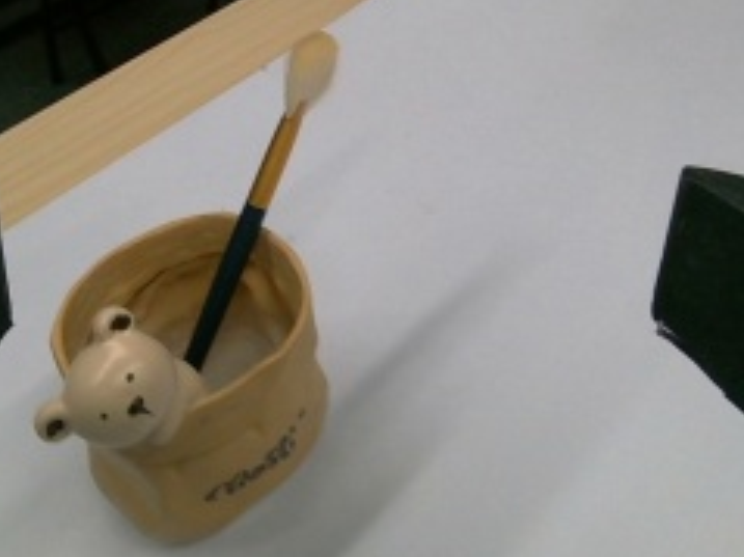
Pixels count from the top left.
the bear at <135, 387> ↔ the tan round holder at <185, 483> distance - 2 inches
closer to viewer the tan round holder vs the bear - the bear
